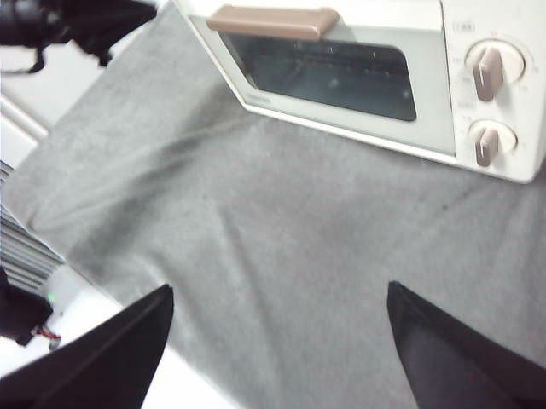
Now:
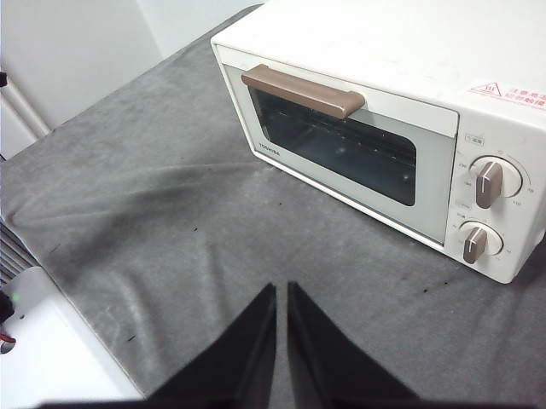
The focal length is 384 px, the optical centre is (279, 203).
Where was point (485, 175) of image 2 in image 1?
[481, 63]
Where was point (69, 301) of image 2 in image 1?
[101, 290]
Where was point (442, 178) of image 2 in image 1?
[439, 81]
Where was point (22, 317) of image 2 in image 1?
[61, 314]
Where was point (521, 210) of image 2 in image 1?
[529, 94]
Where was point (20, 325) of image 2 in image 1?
[61, 322]
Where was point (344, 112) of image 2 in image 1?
[317, 30]
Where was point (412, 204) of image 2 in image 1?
[414, 118]
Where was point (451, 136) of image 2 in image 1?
[438, 30]
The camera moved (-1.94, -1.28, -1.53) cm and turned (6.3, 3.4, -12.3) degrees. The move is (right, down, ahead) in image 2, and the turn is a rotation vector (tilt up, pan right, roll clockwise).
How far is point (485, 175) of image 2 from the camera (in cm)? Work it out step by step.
Same point in image 1: (481, 63)
Lens distortion: small
With the camera's turn undone = (481, 63) rotated by (-6.3, -3.4, 12.3) degrees = (467, 153)
Shift in y = 153 − 175 = -22 px
Pixels from centre = 153 − 203 = -50 px
Depth = (focal length × move down − pixels from centre × move ahead) / shift = (384 × (-1.28) − (-50) × (-1.53)) / (-22) = (-491.52 − 76.5) / (-22) = -568.02 / (-22) = 25.8 cm
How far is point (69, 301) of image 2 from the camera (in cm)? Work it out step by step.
Same point in image 1: (101, 290)
Lens distortion: small
With the camera's turn undone = (101, 290) rotated by (-6.3, -3.4, 12.3) degrees = (47, 293)
Shift in x = 47 − 69 = -22 px
Pixels from centre = 47 − 279 = -232 px
Depth = (focal length × move right − pixels from centre × move ahead) / shift = (384 × (-1.94) − (-232) × (-1.53)) / (-22) = (-744.96 − 354.96) / (-22) = -1099.92 / (-22) = 50.0 cm
